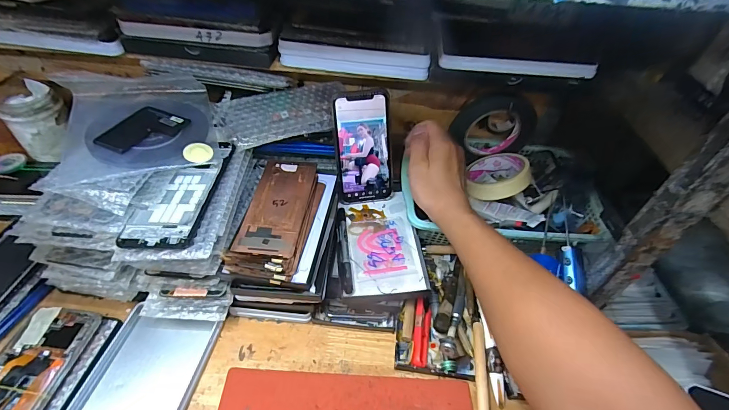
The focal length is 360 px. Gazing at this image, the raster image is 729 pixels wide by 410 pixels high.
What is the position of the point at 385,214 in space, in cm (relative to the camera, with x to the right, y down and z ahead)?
(2.9, 1.4, 49.8)

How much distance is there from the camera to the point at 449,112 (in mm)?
541

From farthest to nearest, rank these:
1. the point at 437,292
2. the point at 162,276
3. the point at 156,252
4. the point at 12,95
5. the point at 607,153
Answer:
the point at 607,153
the point at 12,95
the point at 437,292
the point at 162,276
the point at 156,252

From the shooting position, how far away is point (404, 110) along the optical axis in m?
0.542

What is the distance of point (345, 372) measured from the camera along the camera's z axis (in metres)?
0.390

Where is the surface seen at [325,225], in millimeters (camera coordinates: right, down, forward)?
(-46, 24, 422)

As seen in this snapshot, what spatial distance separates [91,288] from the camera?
15.35 inches

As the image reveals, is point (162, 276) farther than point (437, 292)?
No

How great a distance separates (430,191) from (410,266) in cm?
9.5

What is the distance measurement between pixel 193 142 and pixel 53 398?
0.276 meters

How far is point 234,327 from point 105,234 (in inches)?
6.50

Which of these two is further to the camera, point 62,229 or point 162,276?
point 162,276

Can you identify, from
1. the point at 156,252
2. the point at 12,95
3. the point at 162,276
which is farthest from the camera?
the point at 12,95

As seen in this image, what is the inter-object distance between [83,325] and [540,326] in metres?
0.445

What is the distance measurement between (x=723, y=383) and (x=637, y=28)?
0.487m

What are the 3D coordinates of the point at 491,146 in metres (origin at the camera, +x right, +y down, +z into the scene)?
(0.199, -0.092, 0.567)

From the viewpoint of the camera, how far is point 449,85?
51.8cm

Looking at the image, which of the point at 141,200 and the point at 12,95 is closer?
the point at 141,200

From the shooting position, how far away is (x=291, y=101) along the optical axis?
47.0 centimetres

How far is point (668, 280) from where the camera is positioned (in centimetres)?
60.5

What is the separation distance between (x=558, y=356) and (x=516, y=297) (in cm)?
5.5

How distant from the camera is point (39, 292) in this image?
1.366ft

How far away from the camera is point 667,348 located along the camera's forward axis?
1.686 ft
